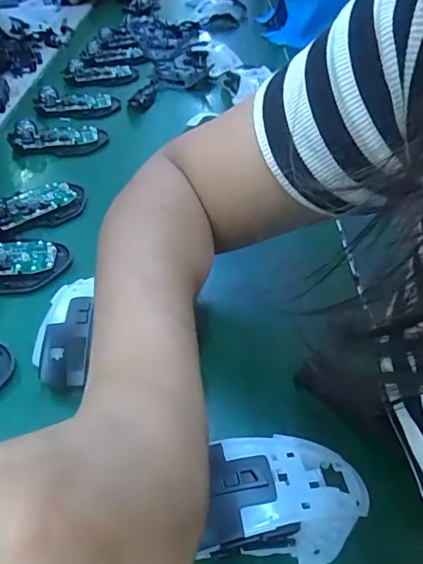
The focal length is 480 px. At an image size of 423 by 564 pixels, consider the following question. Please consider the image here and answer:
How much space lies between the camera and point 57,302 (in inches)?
13.59

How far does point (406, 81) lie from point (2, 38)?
868 millimetres

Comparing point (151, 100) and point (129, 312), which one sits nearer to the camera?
point (129, 312)

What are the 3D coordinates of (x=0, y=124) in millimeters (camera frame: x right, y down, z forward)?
(-282, -208, 651)

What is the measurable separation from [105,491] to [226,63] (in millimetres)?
780

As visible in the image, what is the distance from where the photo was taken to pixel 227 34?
1014 mm

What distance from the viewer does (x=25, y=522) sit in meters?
0.10

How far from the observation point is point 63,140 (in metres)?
0.60

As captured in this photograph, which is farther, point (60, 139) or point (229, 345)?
point (60, 139)

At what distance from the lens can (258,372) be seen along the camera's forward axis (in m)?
0.34

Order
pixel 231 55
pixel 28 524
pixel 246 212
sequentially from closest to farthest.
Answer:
pixel 28 524, pixel 246 212, pixel 231 55

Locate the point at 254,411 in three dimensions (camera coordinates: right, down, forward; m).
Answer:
(0.030, 0.092, 0.333)

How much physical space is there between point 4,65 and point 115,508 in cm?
83.7

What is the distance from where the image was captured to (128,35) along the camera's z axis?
0.93 metres

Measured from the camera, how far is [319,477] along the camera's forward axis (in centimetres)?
24.8

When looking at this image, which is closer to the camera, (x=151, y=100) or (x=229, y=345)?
(x=229, y=345)

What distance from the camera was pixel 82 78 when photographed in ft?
2.50

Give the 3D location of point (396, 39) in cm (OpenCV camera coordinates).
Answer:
(7.5, -9.8, 21.6)

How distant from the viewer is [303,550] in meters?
0.24

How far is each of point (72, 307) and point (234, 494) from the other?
17.2 cm

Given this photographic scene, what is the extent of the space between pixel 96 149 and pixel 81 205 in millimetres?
137

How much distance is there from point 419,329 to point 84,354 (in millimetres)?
197

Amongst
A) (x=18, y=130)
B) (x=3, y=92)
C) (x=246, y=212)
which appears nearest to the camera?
(x=246, y=212)
